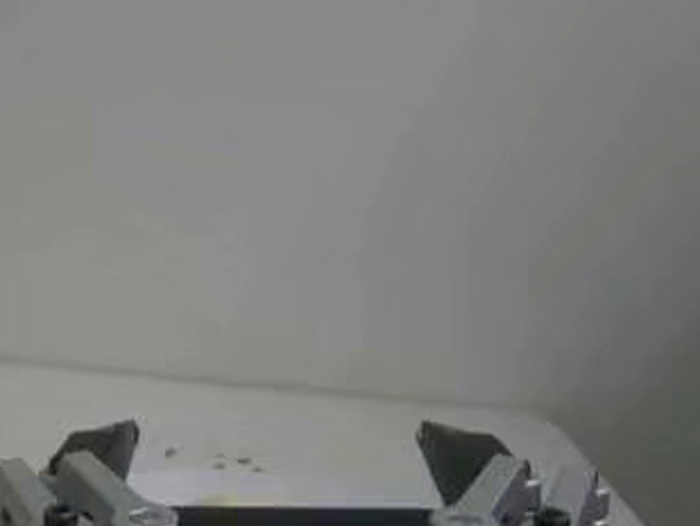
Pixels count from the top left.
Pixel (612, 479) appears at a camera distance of 74 cm.
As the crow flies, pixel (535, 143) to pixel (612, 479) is 33 cm.
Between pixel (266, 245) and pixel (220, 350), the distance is 11 cm.
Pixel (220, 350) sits 69 cm from the camera.
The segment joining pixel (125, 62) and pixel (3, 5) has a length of 12 cm.
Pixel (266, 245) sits 67 cm from the camera.
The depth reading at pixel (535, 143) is 67 cm.
